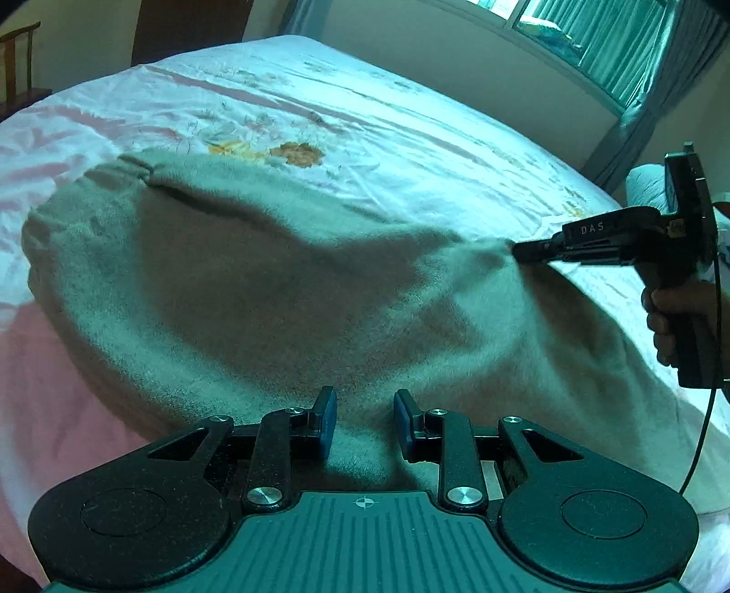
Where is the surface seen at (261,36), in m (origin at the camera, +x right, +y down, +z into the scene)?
(-0.534, -1.446, 1.270)

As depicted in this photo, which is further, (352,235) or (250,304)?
(352,235)

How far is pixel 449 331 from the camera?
199 millimetres

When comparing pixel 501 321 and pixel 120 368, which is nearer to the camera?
pixel 120 368

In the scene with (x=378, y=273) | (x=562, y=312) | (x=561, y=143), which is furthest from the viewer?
(x=561, y=143)

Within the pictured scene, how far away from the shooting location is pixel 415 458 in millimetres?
103

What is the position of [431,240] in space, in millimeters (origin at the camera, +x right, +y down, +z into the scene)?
(49, -55, 243)

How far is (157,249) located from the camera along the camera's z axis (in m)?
0.143

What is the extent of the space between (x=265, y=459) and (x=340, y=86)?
740mm

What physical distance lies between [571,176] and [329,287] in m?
1.121

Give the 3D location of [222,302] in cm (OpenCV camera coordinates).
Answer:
(-6.6, -0.6, 15.1)

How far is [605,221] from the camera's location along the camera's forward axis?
0.665 ft

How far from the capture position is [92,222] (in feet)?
0.414

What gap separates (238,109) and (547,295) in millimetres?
436

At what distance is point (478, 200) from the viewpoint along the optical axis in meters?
0.412

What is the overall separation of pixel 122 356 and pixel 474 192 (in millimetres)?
438

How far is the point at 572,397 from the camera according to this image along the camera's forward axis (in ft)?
0.707

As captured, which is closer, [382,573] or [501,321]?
[382,573]

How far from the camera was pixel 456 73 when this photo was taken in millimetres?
1281

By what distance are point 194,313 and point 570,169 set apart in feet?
4.361

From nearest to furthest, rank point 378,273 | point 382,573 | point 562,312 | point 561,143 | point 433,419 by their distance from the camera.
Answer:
point 382,573 < point 433,419 < point 378,273 < point 562,312 < point 561,143

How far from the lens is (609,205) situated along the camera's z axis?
0.941 m

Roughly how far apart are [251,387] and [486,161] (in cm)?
57.8
